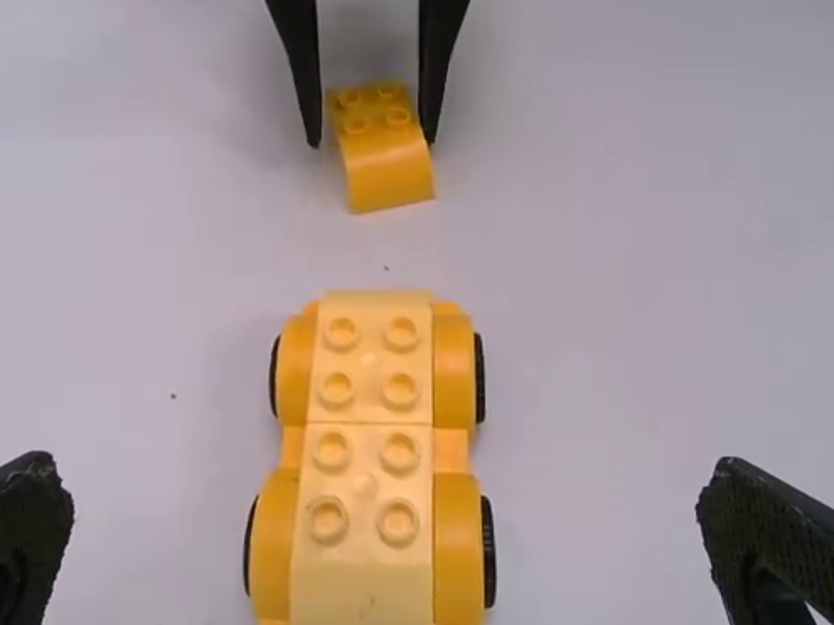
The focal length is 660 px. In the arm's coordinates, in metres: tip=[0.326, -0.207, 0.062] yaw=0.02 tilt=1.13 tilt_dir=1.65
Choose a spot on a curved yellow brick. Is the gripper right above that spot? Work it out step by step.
Curved yellow brick: pixel (459, 541)
Spot straight below the gripper: (419, 584)
Offset right in the image ≈ 0.009 m
Offset up in the image ≈ 0.010 m
Image right, in the arm's axes = (cos(yaw), sin(yaw)) = (cos(0.02), sin(0.02)) = (1.000, 0.020)
Image up, in the arm's axes = (-sin(yaw), cos(yaw)) = (-0.020, 1.000)
Move = offset right × image right + offset up × image up = 0.009 × (1.000, 0.020) + 0.010 × (-0.020, 1.000) = (0.009, 0.010) m
Target = tip + move = (0.326, -0.207) + (0.009, 0.010) = (0.335, -0.197) m
Length of the move = √(0.009² + 0.010²) = 0.013 m
Lined up (within 0.02 m)? 0.013 < 0.02, so yes
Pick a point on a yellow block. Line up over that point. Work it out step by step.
Yellow block: pixel (381, 137)
Spot straight below the gripper: (419, 584)
Offset right in the image ≈ -0.008 m
Offset up in the image ≈ 0.154 m
Image right, in the arm's axes = (cos(yaw), sin(yaw)) = (cos(0.02), sin(0.02)) = (1.000, 0.020)
Image up, in the arm's axes = (-sin(yaw), cos(yaw)) = (-0.020, 1.000)
Move = offset right × image right + offset up × image up = -0.008 × (1.000, 0.020) + 0.154 × (-0.020, 1.000) = (-0.011, 0.154) m
Target = tip + move = (0.326, -0.207) + (-0.011, 0.154) = (0.315, -0.053) m
Length of the move = √((-0.011)² + 0.154²) = 0.154 m
Lined up before the move (within 0.02 m)? 0.154 ≥ 0.02, so no
